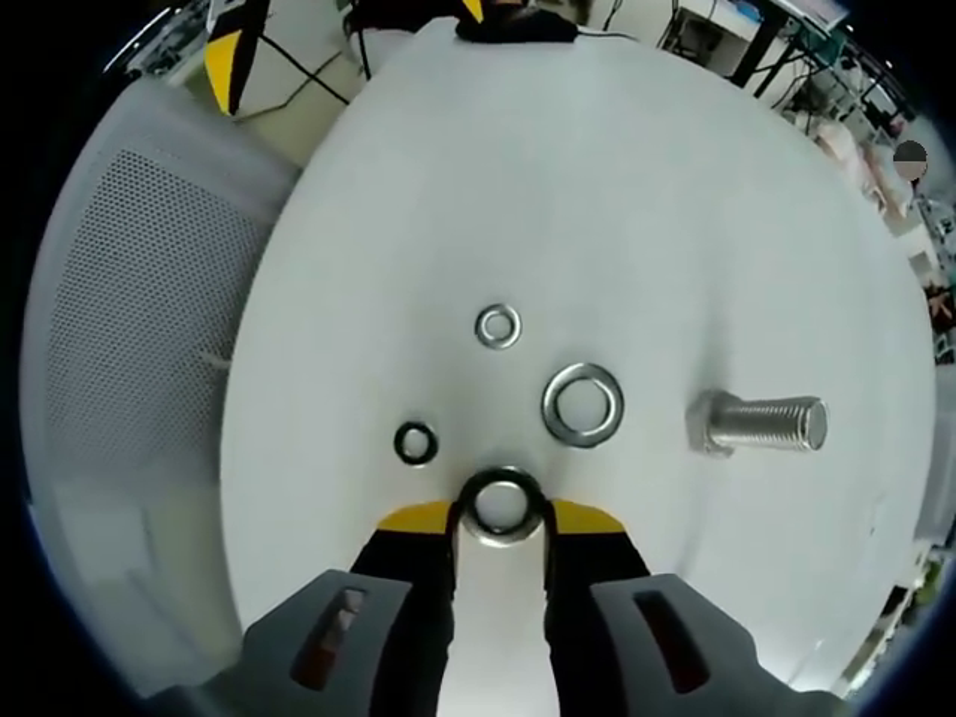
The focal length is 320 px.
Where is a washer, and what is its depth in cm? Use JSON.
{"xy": [578, 372], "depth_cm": 12.7}
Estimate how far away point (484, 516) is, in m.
0.120
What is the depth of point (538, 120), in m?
0.147
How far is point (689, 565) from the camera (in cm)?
11.2
